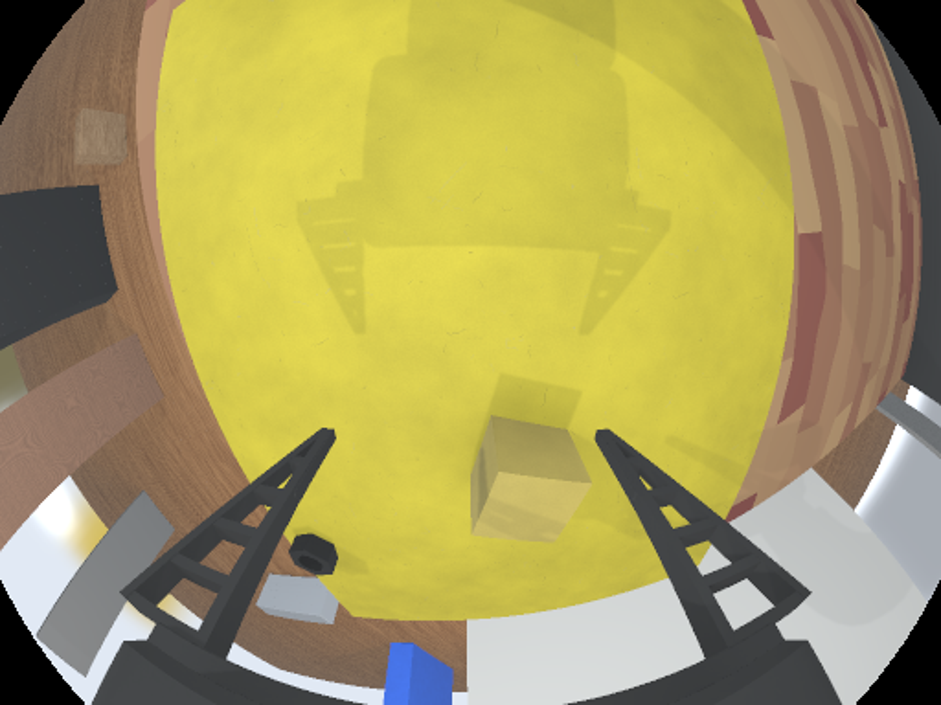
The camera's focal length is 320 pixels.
Determine how far the end effector tips are from the block at pixel 526,481. Answer: My estimate: 0.034 m.
Which of the two, the nut at pixel 315,549 or pixel 339,177, is closer to the fingers of the gripper? Answer: The nearer one: pixel 339,177.
Q: how far are the fingertips from pixel 271,331? Answer: My estimate: 0.108 m.
Give the two-axis move, ignoring depth, that centers the gripper on pixel 425,612. Answer: It needs 0.040 m to the left and 0.246 m down.
